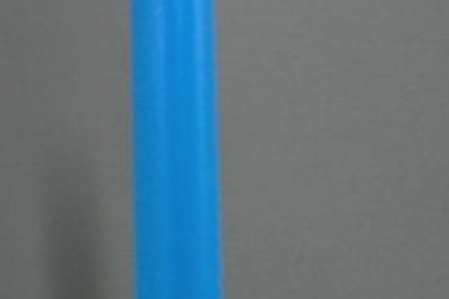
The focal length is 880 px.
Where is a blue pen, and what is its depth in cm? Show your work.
Position in the image: (177, 242)
Endpoints: (135, 172), (217, 171)
Size in pixels = sqrt((217 - 135)^2 + (172 - 171)^2) = 82 px
True size ≈ 1.3 cm
Depth = focal length * true size / size in pixels = 880 * 1.3 / 82 = 14.0 cm
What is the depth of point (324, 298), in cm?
26.0
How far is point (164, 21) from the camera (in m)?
0.14
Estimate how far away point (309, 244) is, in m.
0.26
